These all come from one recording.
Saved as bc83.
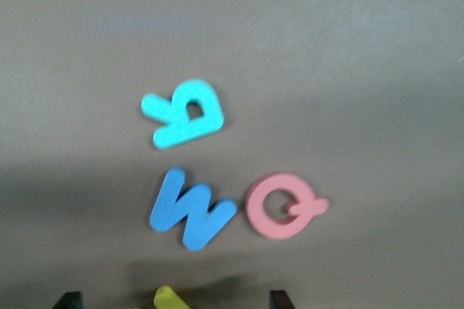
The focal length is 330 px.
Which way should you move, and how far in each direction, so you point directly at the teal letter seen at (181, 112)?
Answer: 0.3 centimetres to the right; 9.0 centimetres up
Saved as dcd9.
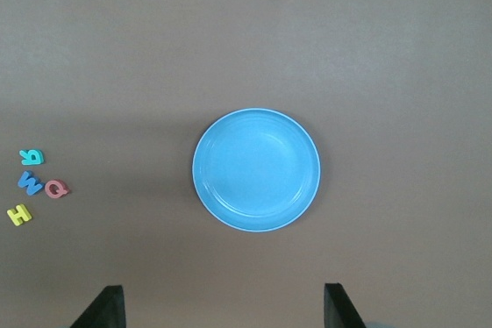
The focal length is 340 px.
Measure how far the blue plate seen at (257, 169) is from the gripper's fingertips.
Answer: 38.5 centimetres
